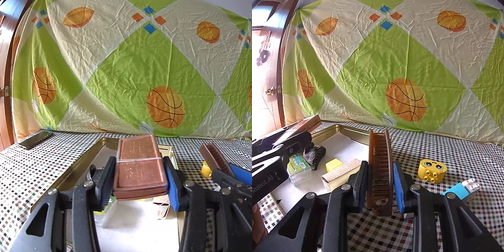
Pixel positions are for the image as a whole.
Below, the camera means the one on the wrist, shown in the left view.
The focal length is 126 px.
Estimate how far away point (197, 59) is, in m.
0.412
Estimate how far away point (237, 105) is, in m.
0.474
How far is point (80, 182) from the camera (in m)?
0.216
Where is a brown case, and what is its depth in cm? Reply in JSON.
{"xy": [139, 168], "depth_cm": 10.2}
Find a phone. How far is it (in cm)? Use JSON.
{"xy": [36, 139], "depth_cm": 35.9}
